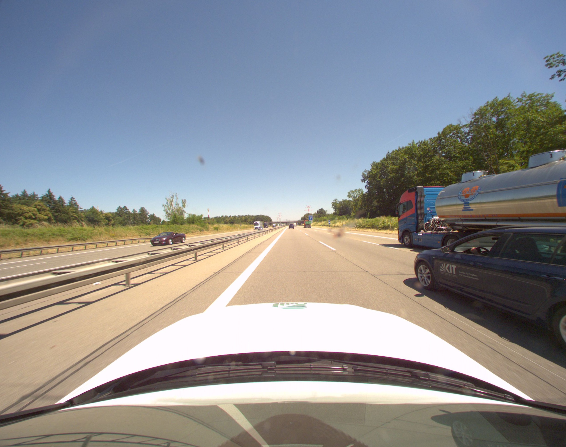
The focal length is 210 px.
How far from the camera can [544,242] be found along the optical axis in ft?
8.99

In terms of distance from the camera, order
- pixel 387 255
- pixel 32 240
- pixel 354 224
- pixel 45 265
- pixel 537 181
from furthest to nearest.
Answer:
pixel 354 224 > pixel 32 240 > pixel 45 265 > pixel 387 255 > pixel 537 181

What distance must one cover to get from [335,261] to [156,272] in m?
6.63

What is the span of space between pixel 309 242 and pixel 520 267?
14.9 meters

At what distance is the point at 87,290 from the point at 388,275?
7.93 m

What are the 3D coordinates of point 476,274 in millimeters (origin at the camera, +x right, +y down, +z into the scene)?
(3118, 845, 3491)

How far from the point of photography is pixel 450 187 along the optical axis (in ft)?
38.0

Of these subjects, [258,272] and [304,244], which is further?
[304,244]

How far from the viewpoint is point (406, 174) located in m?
43.4

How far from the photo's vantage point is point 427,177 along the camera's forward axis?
40.2 m

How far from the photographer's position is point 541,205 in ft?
21.1

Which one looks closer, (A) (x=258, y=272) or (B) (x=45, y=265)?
(A) (x=258, y=272)

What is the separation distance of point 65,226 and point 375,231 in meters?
43.3

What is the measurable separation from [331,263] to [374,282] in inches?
111

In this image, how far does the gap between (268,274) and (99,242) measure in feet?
91.3

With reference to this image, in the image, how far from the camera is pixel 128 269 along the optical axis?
16.6 feet

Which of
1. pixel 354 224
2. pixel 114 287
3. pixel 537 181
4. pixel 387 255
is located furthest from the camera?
pixel 354 224

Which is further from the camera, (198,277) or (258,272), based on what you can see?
(258,272)

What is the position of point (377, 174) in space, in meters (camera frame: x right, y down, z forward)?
(23.90, -12.50, 56.17)

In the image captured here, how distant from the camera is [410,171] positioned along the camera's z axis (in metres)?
43.0

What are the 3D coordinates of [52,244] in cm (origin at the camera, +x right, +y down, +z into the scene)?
(-2447, 225, 2212)

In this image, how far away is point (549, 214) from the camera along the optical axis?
20.5 ft

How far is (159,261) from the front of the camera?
6.31 meters
